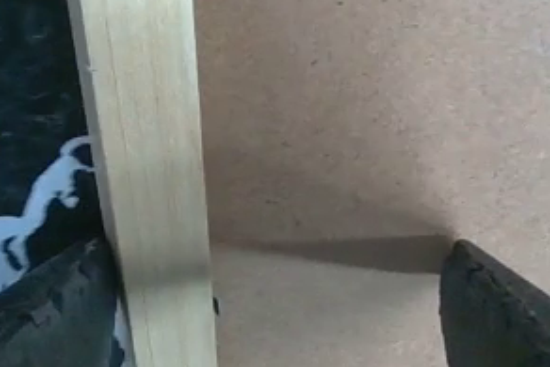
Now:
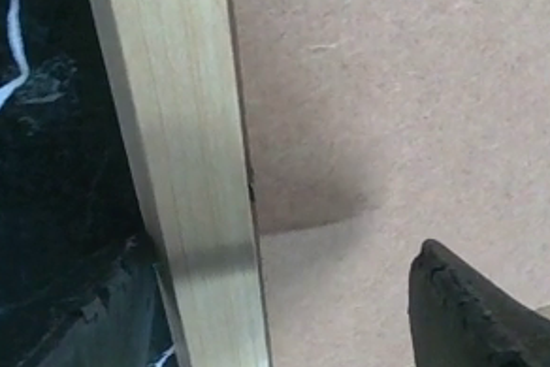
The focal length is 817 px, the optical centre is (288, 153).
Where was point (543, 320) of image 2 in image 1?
on the gripper
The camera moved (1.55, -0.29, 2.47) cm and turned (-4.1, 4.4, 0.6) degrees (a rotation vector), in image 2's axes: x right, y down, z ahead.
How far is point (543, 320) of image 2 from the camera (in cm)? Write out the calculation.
In image 1: it moves with the camera, so can't triangulate
Depth ≈ 10.2 cm
